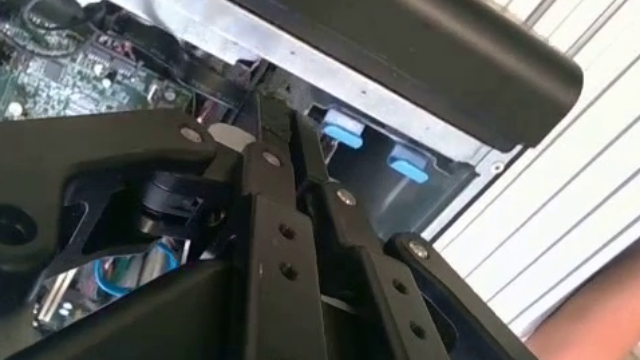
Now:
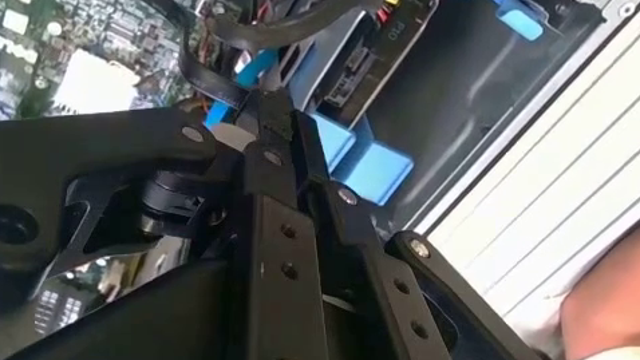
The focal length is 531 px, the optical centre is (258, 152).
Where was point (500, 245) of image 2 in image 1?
hidden
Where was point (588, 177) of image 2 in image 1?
[531, 244]
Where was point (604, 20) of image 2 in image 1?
[478, 175]
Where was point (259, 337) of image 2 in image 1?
on the gripper
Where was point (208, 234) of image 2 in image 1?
on the gripper
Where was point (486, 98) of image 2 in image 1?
[394, 214]
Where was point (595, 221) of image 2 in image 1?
[540, 283]
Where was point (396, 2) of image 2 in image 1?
hidden
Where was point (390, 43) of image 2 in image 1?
hidden
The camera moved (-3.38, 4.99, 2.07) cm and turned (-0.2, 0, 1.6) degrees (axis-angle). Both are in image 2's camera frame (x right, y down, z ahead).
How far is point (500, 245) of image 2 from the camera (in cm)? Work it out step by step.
Same point in image 1: hidden, so can't triangulate
Depth by eye ~ 46.3 cm
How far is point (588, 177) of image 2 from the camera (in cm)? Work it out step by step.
Same point in image 1: (531, 244)
Lens distortion: small
With the camera's turn undone = (531, 244) rotated by (0.2, 0, -1.6) degrees = (533, 234)
Parallax in y = 234 - 177 = 57 px
Pixels from centre = 234 - 152 = 82 px
Depth = (focal length * move down - pixels from centre * move ahead) / parallax = (531 * 4.99 - 82 * 2.07) / 57 = (2649.69 - 169.74) / 57 = 2479.95 / 57 = 43.5 cm
